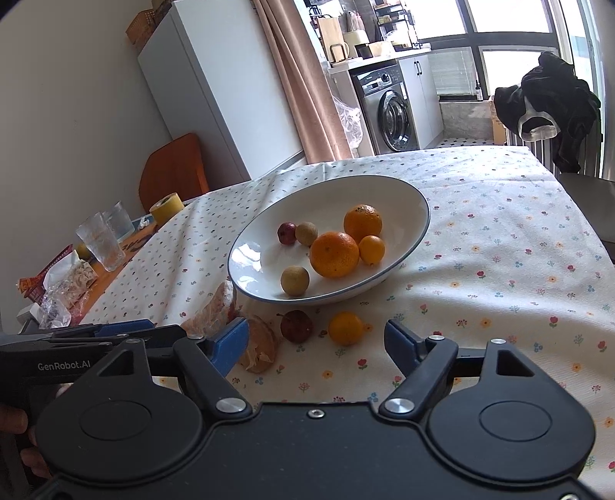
> Please work out how wide the dark red fruit at column 298, row 327 is. Round it.
0.03 metres, roughly.
> How far is the yellow tape roll at column 169, row 205 away from the dark red fruit at column 298, row 327? Round it.
I'd say 0.53 metres.
> The yellow tape roll at column 169, row 205 and the white plate at column 259, row 259: which of them is farther from the lens?
It's the yellow tape roll.
> What's the depth to the dark red fruit at column 298, row 327? Round it.
It's roughly 0.22 metres from the lens.
